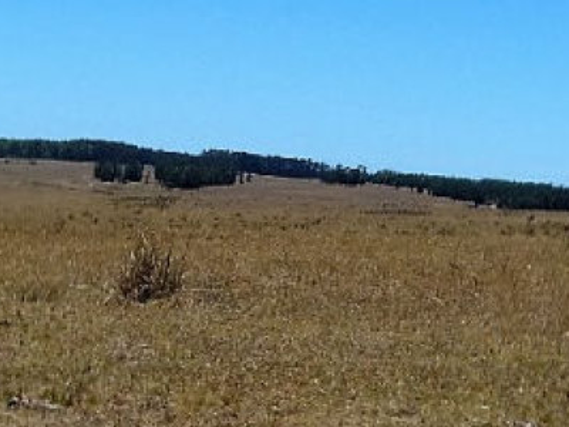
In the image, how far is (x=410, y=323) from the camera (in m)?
20.7

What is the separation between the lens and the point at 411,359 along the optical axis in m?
16.6

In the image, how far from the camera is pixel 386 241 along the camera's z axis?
40.5 m

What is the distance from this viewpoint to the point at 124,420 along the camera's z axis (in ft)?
39.0

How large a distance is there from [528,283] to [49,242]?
12.1 meters

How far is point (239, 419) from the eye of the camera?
39.9 feet

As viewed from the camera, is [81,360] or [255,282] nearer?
[81,360]

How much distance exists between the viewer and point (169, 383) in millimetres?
13840

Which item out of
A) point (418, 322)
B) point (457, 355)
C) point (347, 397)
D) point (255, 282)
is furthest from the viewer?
point (255, 282)

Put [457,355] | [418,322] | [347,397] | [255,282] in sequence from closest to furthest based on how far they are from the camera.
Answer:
[347,397]
[457,355]
[418,322]
[255,282]

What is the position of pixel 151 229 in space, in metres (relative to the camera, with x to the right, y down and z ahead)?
(-4.46, 0.55, 49.30)

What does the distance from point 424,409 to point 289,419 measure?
1.42 metres

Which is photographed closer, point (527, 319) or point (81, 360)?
point (81, 360)

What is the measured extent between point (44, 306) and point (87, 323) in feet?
6.61

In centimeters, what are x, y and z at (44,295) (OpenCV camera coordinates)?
(-355, 121, 2181)

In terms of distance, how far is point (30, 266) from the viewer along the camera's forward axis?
85.4ft

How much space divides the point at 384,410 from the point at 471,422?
0.85m

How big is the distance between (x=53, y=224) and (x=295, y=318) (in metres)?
33.2

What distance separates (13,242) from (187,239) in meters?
6.51

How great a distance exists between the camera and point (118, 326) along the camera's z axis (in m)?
18.4

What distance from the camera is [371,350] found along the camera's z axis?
17.3m

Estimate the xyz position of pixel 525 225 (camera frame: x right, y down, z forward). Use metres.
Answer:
(11.00, 0.55, 67.02)

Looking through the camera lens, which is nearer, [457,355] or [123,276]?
[457,355]
